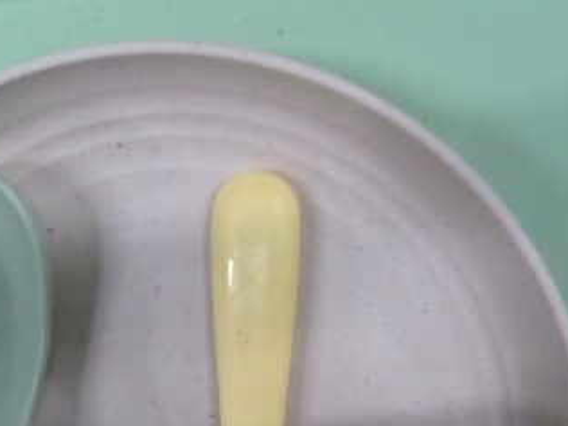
the surface at column 450, row 290 camera distance (cm): 17.5
can see the plate: Yes
estimated depth of the surface at column 380, row 69 (cm): 17.8
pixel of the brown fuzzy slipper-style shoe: Not in the image
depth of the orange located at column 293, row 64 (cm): Not in view
